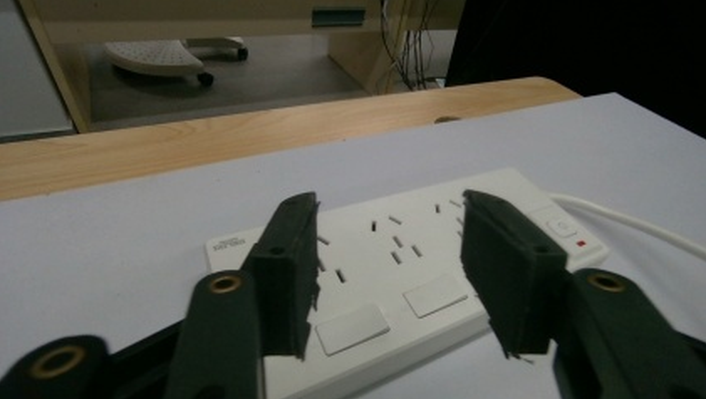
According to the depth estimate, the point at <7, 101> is 1038 millimetres from the camera.
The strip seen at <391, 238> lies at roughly 195 millimetres from the camera.
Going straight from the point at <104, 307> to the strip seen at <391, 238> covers 144 millimetres.
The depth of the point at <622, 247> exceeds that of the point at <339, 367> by 109 millimetres.
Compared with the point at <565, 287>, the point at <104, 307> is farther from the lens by 103 millimetres.
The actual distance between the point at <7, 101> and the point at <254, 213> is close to 1266 millimetres.
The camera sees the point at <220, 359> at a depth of 52 millimetres.
